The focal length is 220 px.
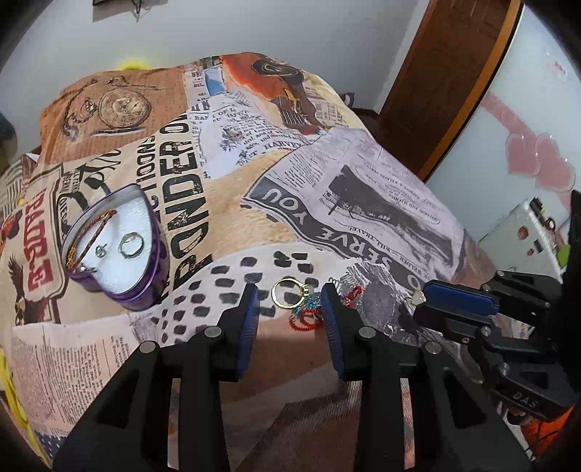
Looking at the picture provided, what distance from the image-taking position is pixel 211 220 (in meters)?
0.18

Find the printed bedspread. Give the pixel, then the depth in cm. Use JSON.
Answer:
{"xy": [327, 203], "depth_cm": 21.5}

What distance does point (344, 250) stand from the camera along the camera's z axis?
163 mm

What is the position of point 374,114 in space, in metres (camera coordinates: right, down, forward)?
(0.848, -1.210, 1.917)

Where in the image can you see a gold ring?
[287,293]

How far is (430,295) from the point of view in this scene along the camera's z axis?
11.9cm

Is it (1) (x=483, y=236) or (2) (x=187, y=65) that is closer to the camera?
(2) (x=187, y=65)

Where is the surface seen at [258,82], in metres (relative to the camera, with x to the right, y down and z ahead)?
(-0.087, -0.399, 0.488)

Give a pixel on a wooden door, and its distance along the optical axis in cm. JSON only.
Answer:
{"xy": [446, 73], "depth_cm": 107.2}

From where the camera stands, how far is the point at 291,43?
1045mm

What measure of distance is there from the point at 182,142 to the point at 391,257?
0.861ft

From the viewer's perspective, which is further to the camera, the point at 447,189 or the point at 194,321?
the point at 447,189

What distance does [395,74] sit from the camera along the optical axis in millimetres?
1491

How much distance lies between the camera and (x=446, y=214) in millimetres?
267

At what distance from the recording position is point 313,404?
0.306 ft

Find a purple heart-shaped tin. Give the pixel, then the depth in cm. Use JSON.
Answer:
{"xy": [145, 287], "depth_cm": 12.6}

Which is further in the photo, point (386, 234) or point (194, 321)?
point (386, 234)

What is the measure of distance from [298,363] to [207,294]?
2.60 inches

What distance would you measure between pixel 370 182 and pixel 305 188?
0.11 m

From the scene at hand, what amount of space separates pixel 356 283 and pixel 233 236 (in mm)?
91

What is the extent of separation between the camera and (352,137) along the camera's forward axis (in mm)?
326
